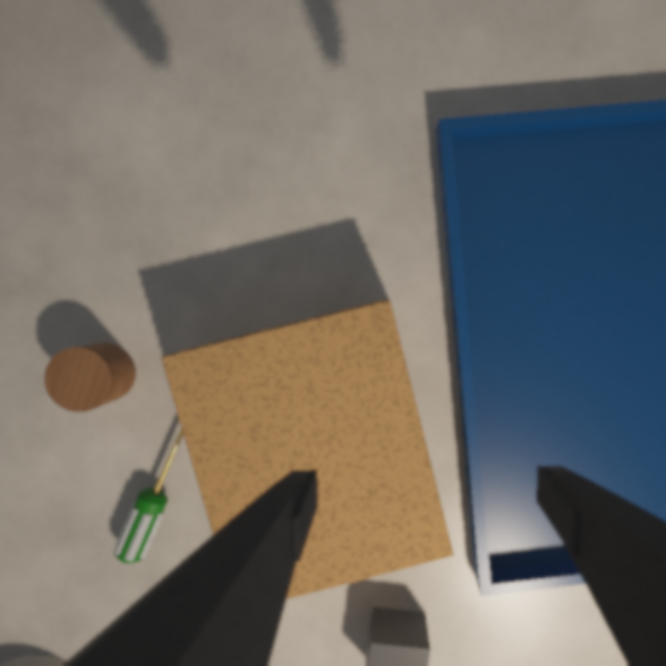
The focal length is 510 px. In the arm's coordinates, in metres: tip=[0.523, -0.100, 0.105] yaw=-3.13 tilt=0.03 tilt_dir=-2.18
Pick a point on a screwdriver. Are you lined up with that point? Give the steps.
Screwdriver: pixel (144, 517)
Where the gripper would land: (407, 400)
Offset right in the picture: about -0.155 m
Offset up in the picture: about -0.075 m
Picture right, in the arm's axes = (cos(yaw), sin(yaw)) = (cos(-3.13), sin(-3.13)) = (-1.000, -0.012)
Picture up, in the arm's axes = (-sin(yaw), cos(yaw)) = (0.012, -1.000)
Move = offset right * picture right + offset up * picture up = -0.155 * (-1.000, -0.012) + (-0.075) * (0.012, -1.000) = (0.154, 0.077) m
Goal = tip + move = (0.523, -0.100) + (0.154, 0.077) = (0.677, -0.023) m
Distance to move = sqrt(0.154^2 + 0.077^2) = 0.172 m
Lined up (within 0.02 m)? 0.172 >= 0.02, so no
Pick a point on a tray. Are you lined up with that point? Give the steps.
Tray: pixel (630, 321)
Where the gripper would land: (407, 400)
Offset right in the picture: about 0.142 m
Offset up in the picture: about 0.037 m
Picture right, in the arm's axes = (cos(yaw), sin(yaw)) = (cos(-3.13), sin(-3.13)) = (-1.000, -0.012)
Picture up, in the arm's axes = (-sin(yaw), cos(yaw)) = (0.012, -1.000)
Move = offset right * picture right + offset up * picture up = 0.142 * (-1.000, -0.012) + 0.037 * (0.012, -1.000) = (-0.142, -0.039) m
Goal = tip + move = (0.523, -0.100) + (-0.142, -0.039) = (0.381, -0.139) m
Distance to move = sqrt((-0.142)^2 + (-0.039)^2) = 0.147 m
Lined up (within 0.02 m)? 0.147 >= 0.02, so no
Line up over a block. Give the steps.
Block: pixel (398, 639)
Where the gripper would land: (407, 400)
Offset right in the picture: about -0.006 m
Offset up in the picture: about -0.149 m
Picture right, in the arm's axes = (cos(yaw), sin(yaw)) = (cos(-3.13), sin(-3.13)) = (-1.000, -0.012)
Picture up, in the arm's axes = (-sin(yaw), cos(yaw)) = (0.012, -1.000)
Move = offset right * picture right + offset up * picture up = -0.006 * (-1.000, -0.012) + (-0.149) * (0.012, -1.000) = (0.004, 0.149) m
Goal = tip + move = (0.523, -0.100) + (0.004, 0.149) = (0.527, 0.049) m
Distance to move = sqrt(0.004^2 + 0.149^2) = 0.149 m
Already lined up (within 0.02 m)? 0.149 >= 0.02, so no
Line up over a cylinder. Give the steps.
Cylinder: pixel (89, 377)
Where the gripper would land: (407, 400)
Offset right in the picture: about -0.177 m
Offset up in the picture: about 0.010 m
Picture right, in the arm's axes = (cos(yaw), sin(yaw)) = (cos(-3.13), sin(-3.13)) = (-1.000, -0.012)
Picture up, in the arm's axes = (-sin(yaw), cos(yaw)) = (0.012, -1.000)
Move = offset right * picture right + offset up * picture up = -0.177 * (-1.000, -0.012) + 0.010 * (0.012, -1.000) = (0.177, -0.008) m
Goal = tip + move = (0.523, -0.100) + (0.177, -0.008) = (0.700, -0.108) m
Distance to move = sqrt(0.177^2 + (-0.008)^2) = 0.177 m
Already lined up (within 0.02 m)? 0.177 >= 0.02, so no
